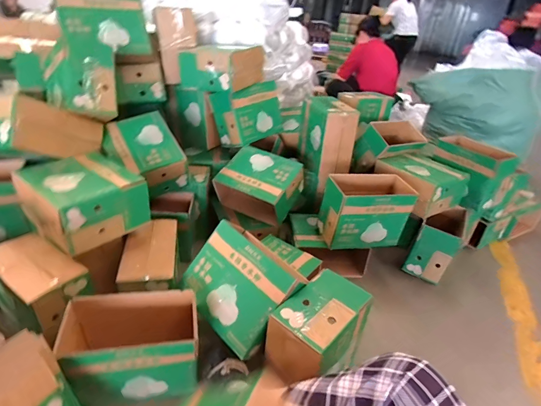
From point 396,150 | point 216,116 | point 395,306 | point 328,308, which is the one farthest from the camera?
point 396,150

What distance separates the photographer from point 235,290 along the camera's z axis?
0.782 meters

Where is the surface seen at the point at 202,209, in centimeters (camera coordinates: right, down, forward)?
(-25.9, 2.5, 124.6)

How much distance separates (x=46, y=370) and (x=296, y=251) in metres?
0.716

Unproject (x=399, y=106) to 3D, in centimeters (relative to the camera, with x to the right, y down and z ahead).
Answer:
(88.9, -66.5, 226.0)

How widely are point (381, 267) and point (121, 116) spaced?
1087mm

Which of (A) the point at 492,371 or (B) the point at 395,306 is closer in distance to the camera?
(A) the point at 492,371

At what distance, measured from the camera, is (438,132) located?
6.887 feet

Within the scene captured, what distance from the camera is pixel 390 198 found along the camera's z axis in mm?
1066

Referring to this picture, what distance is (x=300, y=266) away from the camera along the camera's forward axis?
1070mm

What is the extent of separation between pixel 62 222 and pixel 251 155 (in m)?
0.684

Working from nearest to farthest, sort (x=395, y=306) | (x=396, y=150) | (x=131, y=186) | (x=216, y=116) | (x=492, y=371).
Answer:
(x=131, y=186) < (x=492, y=371) < (x=395, y=306) < (x=216, y=116) < (x=396, y=150)

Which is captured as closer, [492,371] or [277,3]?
[492,371]

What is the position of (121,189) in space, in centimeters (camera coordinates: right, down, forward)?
(-37.1, -3.4, 81.1)

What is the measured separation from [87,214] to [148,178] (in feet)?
0.902

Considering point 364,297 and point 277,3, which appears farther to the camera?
point 277,3

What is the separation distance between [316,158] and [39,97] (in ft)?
3.319

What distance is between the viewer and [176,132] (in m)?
1.394

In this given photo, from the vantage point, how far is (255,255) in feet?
2.596

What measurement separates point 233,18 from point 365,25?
4.431 feet

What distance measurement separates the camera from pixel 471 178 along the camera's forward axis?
124.4 centimetres

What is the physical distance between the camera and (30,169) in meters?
0.848

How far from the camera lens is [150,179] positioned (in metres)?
1.031
